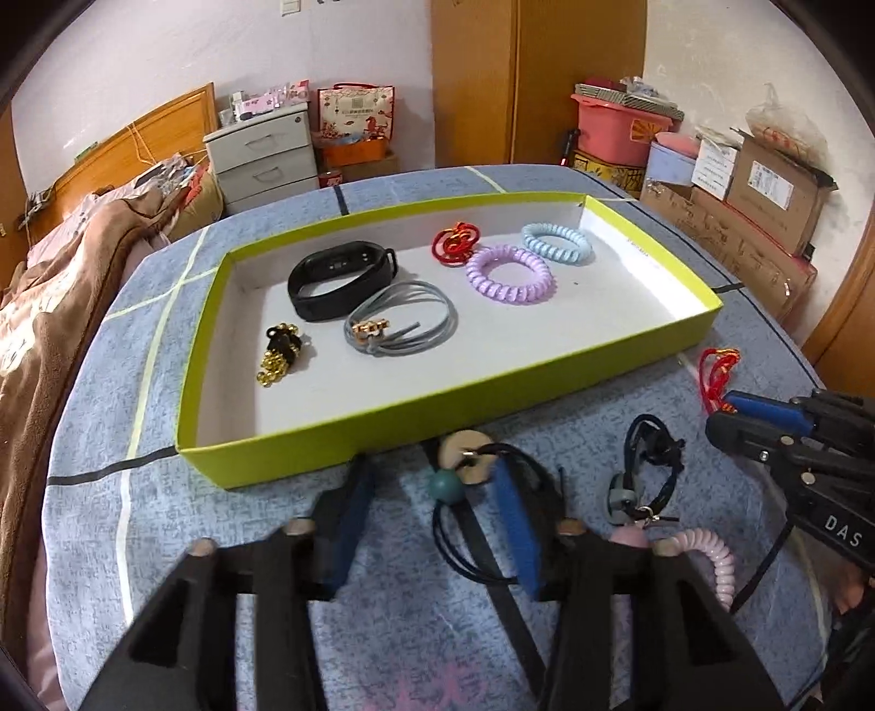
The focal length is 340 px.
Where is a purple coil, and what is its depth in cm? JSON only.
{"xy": [536, 290], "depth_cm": 17.8}
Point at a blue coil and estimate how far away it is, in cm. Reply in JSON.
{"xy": [533, 233], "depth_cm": 22.9}
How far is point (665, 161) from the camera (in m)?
0.637
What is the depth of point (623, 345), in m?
0.124
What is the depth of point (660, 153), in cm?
63.9
